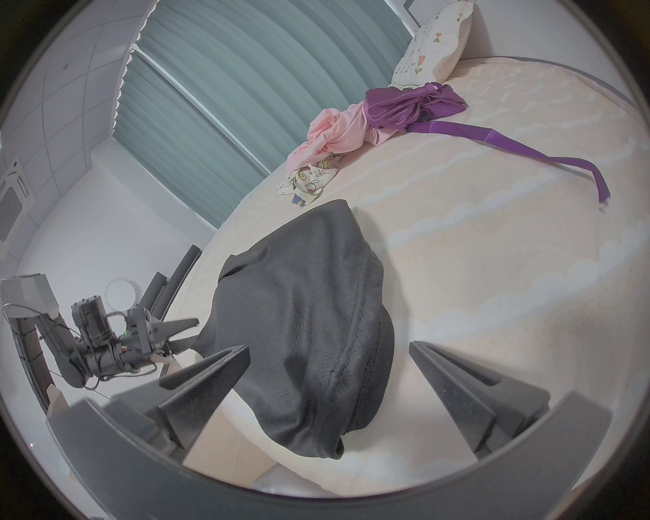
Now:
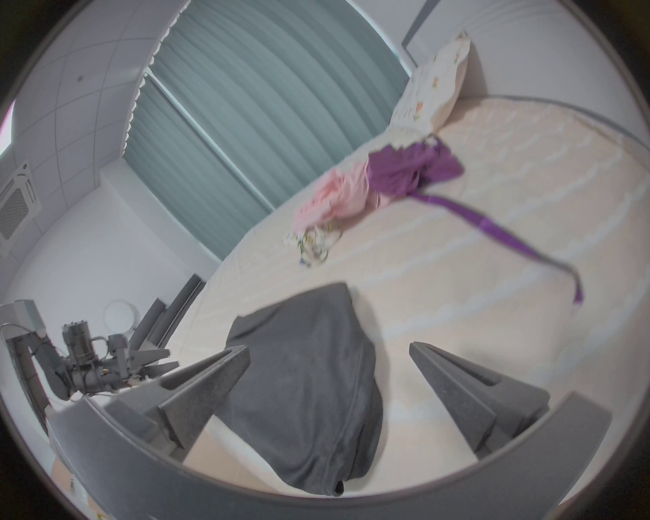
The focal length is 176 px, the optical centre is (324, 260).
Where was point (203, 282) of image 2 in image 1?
[201, 252]
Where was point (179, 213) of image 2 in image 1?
[174, 185]
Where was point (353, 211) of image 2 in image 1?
[350, 147]
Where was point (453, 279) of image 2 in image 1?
[461, 184]
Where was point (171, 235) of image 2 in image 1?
[166, 208]
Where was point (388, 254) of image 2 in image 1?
[388, 176]
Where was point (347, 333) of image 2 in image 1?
[344, 238]
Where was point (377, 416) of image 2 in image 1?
[384, 333]
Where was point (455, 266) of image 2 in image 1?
[462, 174]
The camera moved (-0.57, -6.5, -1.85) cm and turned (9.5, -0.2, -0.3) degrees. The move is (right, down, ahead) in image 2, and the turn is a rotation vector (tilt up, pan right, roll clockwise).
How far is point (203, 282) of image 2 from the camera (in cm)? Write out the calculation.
Match in image 1: (201, 252)
Lens distortion: too large to triangulate
Depth by eye ≈ 238.9 cm
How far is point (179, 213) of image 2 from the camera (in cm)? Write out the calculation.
Match in image 1: (174, 185)
Lens distortion: too large to triangulate
Depth by eye ≈ 215.8 cm
